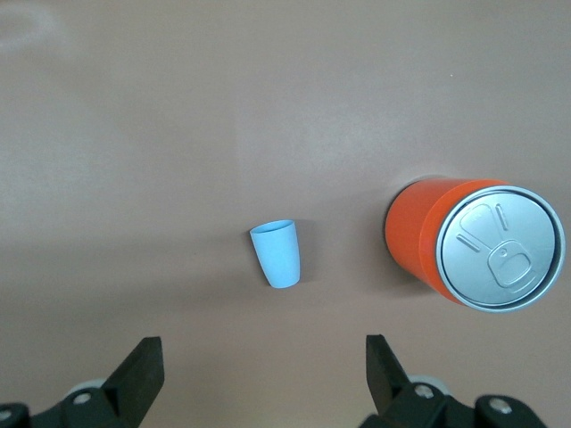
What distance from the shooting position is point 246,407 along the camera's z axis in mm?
678

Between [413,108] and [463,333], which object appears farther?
[463,333]

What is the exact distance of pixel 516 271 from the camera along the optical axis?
0.442 metres

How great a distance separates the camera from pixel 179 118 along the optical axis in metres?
0.609

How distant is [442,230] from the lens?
0.435 m

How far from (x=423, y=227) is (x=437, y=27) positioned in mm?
369

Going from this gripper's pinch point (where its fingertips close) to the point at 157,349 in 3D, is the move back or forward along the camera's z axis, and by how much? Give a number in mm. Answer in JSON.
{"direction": "back", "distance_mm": 20}

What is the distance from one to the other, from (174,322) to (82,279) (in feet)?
0.623

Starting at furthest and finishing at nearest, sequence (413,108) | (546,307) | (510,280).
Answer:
1. (546,307)
2. (413,108)
3. (510,280)

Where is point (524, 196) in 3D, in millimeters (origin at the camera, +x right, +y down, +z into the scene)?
(297, -24, 430)

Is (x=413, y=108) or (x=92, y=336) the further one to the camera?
(x=92, y=336)

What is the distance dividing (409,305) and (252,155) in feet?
1.330

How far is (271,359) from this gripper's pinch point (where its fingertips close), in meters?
0.548

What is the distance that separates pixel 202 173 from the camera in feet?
2.037

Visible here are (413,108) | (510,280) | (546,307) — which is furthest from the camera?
(546,307)

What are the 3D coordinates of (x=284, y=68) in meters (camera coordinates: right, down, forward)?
(-0.006, -0.256, 0.599)

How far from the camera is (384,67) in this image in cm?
59.8

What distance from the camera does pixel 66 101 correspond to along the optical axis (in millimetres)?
604

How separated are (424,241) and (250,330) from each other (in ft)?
1.213

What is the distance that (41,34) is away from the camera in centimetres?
59.0

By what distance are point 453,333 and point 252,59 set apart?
63.0 cm

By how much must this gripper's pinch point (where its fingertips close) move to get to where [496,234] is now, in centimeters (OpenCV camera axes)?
(27.6, -3.6, 27.2)

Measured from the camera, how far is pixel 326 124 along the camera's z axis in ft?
2.003

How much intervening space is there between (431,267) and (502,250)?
90 millimetres

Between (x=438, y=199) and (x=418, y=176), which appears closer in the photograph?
(x=438, y=199)

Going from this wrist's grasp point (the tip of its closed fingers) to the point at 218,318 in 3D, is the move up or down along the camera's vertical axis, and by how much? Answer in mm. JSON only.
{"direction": "down", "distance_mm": 137}

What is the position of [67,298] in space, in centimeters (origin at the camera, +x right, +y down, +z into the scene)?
(-41.8, 15.7, 64.9)
